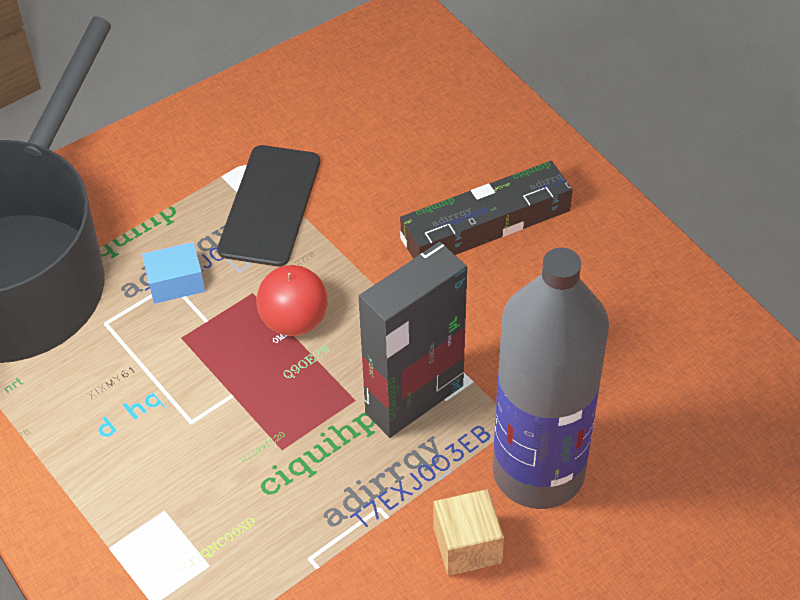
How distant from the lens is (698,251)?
1.596m

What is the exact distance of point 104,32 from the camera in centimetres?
161.3

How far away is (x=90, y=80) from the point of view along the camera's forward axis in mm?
2833

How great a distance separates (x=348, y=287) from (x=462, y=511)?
0.316 m

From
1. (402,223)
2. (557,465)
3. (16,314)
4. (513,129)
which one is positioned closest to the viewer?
(557,465)

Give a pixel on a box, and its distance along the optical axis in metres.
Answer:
(488,211), 1.585 metres

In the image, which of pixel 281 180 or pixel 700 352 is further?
pixel 281 180

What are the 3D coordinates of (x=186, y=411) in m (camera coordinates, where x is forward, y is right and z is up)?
(1.483, -0.208, -0.109)

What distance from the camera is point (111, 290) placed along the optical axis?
5.168ft

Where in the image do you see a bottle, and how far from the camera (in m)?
(548, 384), 1.250 m

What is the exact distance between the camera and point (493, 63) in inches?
69.71

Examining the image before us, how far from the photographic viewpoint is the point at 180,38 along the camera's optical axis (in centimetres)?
289.8

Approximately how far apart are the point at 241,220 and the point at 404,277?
13.24 inches

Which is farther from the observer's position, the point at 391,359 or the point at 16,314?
the point at 16,314

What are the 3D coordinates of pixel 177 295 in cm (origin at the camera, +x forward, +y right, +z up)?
(156.4, -22.9, 0.5)

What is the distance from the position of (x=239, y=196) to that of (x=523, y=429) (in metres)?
0.483

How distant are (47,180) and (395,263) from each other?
0.371 m

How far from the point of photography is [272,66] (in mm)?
1773

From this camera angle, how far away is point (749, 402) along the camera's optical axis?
4.859ft
